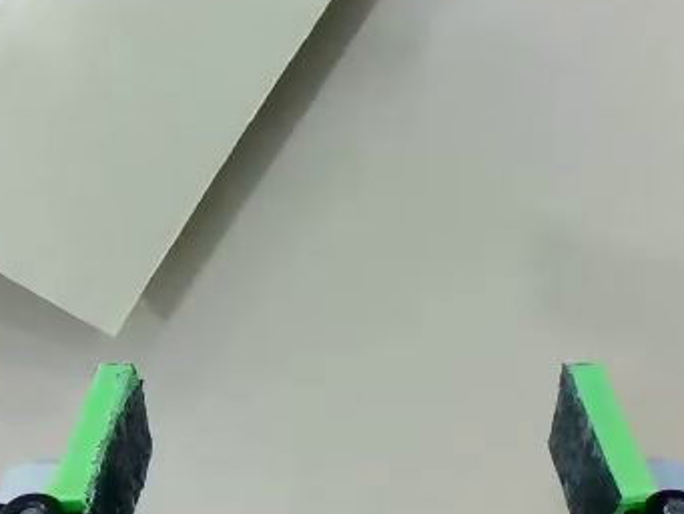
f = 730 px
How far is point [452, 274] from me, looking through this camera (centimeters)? about 35.1cm
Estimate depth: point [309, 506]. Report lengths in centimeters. about 35.2cm
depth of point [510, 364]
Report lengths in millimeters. about 343mm
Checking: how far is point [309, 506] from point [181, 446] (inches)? about 2.9in
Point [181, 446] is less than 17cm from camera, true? no
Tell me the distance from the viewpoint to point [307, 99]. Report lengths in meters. about 0.369m
